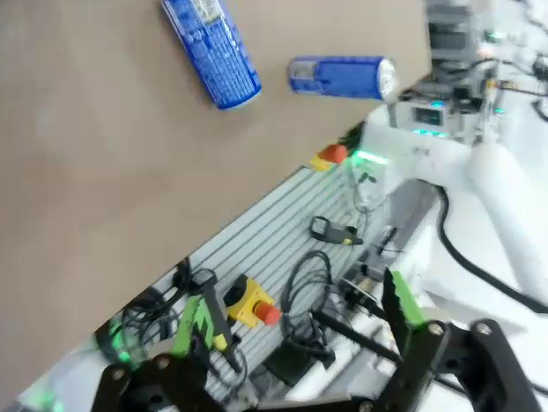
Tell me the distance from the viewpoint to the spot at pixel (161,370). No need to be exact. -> 9 cm
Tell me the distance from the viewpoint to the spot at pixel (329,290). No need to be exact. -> 87 cm
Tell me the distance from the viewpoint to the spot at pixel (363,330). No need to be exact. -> 87 cm
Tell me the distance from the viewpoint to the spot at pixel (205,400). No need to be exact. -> 7 cm
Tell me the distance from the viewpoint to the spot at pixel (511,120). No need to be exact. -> 235 cm
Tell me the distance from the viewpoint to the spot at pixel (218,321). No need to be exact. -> 54 cm
